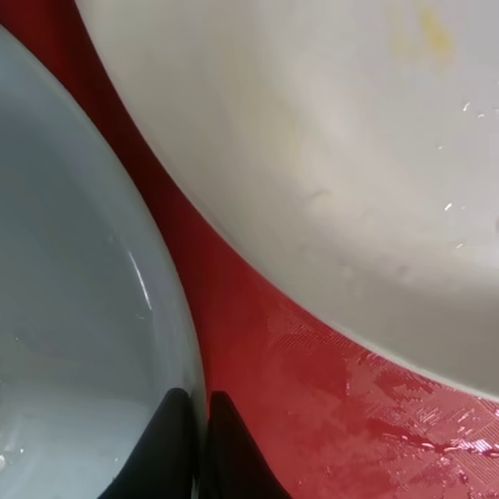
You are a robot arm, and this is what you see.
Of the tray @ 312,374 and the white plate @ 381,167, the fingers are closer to the tray.
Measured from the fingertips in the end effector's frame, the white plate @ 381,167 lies 1.3 inches right, 2.0 inches up and 0.4 inches forward.
